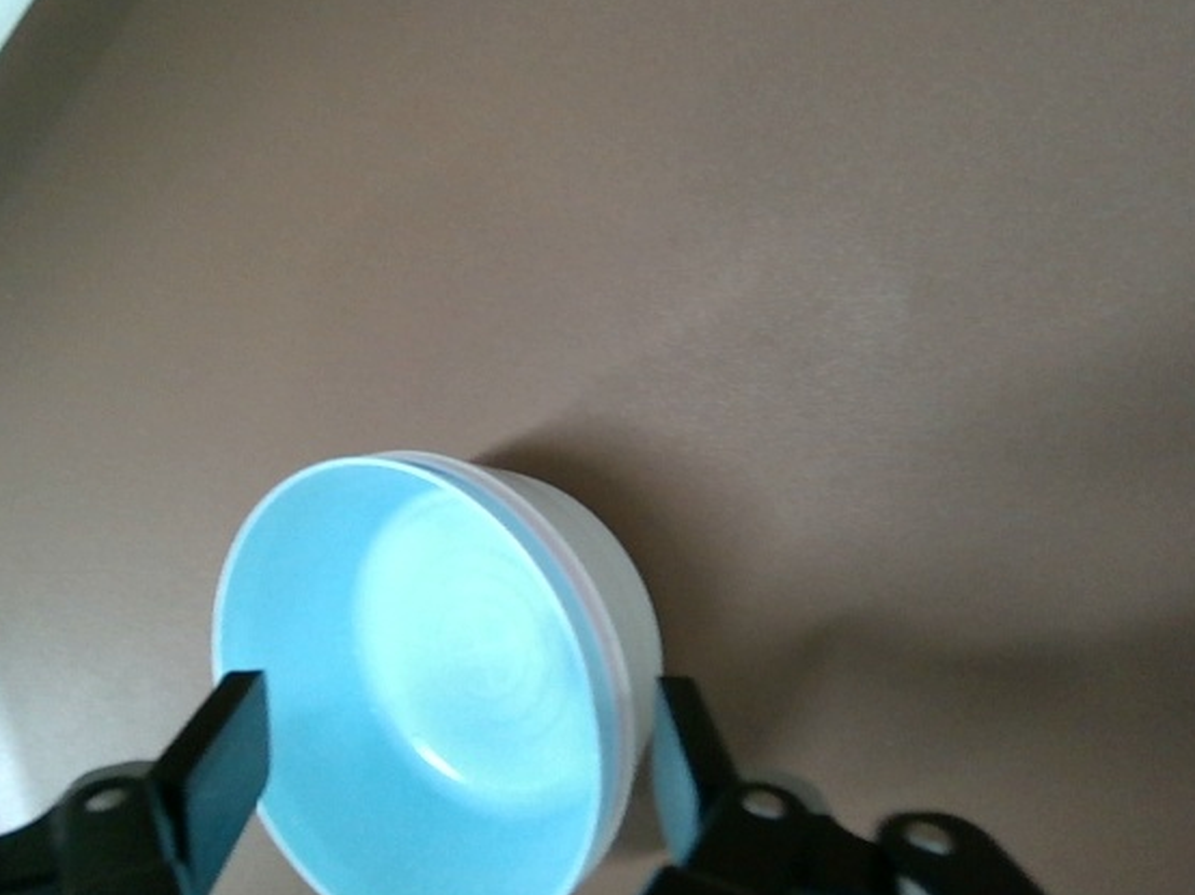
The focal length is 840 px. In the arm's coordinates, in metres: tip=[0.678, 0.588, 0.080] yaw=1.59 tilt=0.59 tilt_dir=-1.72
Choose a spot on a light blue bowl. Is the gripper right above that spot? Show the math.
Light blue bowl: pixel (445, 682)
Spot straight below the gripper: (643, 610)
Error right in the image ≈ -0.058 m
Error up in the image ≈ -0.026 m
Image right, in the arm's axes = (cos(yaw), sin(yaw)) = (cos(1.59), sin(1.59)) = (-0.019, 1.000)
Image up, in the arm's axes = (-sin(yaw), cos(yaw)) = (-1.000, -0.019)
Move = error right · image right + error up · image up = -0.058 · (-0.019, 1.000) + (-0.026) · (-1.000, -0.019) = (0.027, -0.058) m
Target = tip + move = (0.678, 0.588) + (0.027, -0.058) = (0.705, 0.530) m
Distance to move = √(0.027² + (-0.058)²) = 0.064 m
Lined up (within 0.02 m)? 0.064 ≥ 0.02, so no
